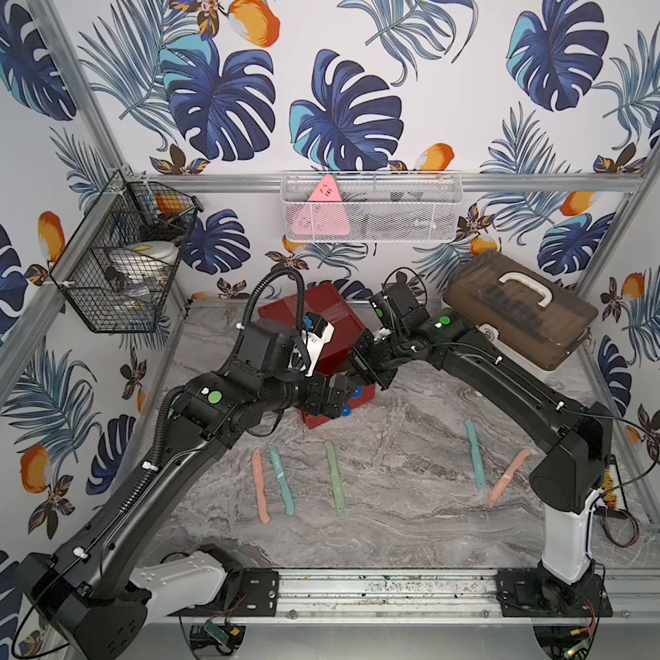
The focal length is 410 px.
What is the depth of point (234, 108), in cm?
84.3
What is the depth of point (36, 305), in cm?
67.8
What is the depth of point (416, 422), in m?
0.99
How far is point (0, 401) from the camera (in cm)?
58.8
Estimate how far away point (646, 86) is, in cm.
81.2
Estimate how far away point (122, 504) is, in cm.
41.2
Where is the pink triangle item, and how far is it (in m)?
(325, 214), 0.917 m
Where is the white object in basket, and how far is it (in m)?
(149, 263), 0.820 m
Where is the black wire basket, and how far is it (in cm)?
(119, 269), 83.2 cm
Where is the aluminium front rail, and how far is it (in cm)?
(306, 594), 77.3 cm
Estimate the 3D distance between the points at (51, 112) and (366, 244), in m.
0.71
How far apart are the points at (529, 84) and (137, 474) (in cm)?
94.7
